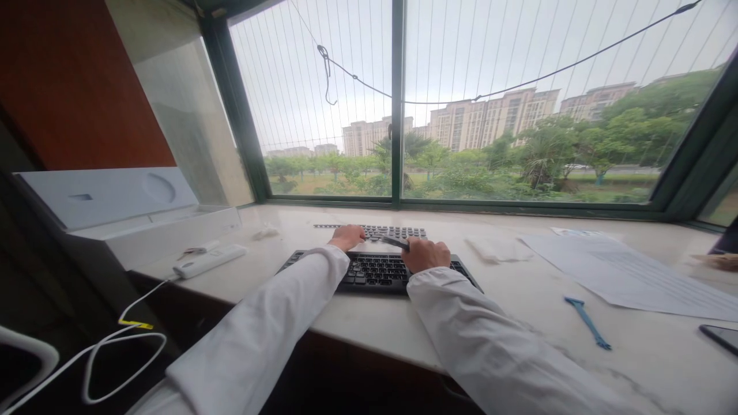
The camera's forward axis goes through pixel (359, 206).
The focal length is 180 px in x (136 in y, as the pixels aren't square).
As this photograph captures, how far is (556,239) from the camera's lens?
0.524 meters

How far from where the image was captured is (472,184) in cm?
478.6

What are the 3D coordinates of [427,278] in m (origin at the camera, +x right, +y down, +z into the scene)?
(0.113, 0.158, 0.295)

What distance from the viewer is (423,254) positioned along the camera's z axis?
0.345 metres

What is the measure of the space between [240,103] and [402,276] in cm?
136.8

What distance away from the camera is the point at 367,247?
55.1cm

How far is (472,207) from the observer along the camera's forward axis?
85.4 cm

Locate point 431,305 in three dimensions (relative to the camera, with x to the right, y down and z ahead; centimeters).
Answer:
(11.1, 20.2, 27.5)

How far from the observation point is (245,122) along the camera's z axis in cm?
104.2

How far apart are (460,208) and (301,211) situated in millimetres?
812

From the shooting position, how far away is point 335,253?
0.368 m

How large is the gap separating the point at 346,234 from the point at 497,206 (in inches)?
29.38

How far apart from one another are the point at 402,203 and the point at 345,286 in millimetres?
656

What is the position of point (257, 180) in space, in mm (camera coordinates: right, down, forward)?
(-680, -233, 1196)

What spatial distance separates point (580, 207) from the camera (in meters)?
0.728

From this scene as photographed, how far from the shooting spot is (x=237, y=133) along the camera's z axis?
1.081 meters
